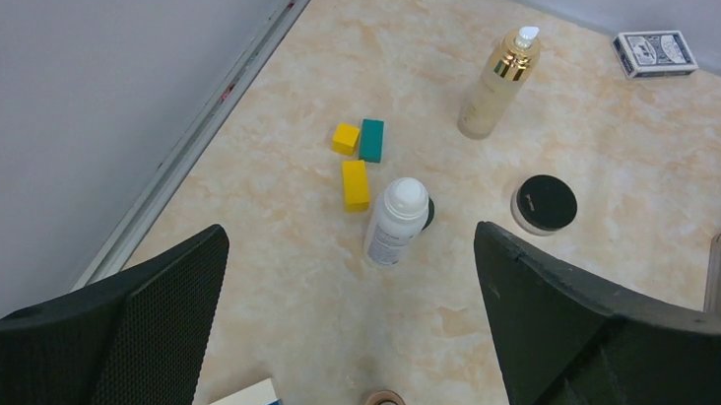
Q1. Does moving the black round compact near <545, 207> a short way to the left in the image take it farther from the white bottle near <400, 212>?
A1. no

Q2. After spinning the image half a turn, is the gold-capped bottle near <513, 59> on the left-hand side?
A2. yes

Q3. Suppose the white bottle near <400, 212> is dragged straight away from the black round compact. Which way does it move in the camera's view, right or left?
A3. left

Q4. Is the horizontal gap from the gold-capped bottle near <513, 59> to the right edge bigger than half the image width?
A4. no

